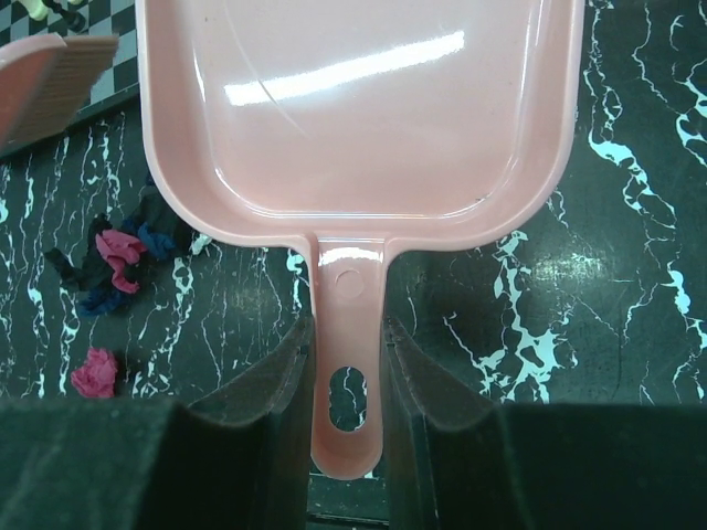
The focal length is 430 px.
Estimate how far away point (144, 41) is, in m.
0.138
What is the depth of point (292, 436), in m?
0.078
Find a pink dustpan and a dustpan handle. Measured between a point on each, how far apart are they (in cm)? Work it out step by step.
Pink dustpan: at (351, 133), depth ≈ 15.5 cm
Dustpan handle: at (347, 267), depth ≈ 14.1 cm
Gap across the image ≈ 4.8 cm
Depth gap = 15.5 - 14.1 = 1.4 cm
Total distance = √(gap across the image² + depth gap²) = √(4.8² + 1.4²) = 5.0 cm
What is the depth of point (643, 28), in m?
0.318
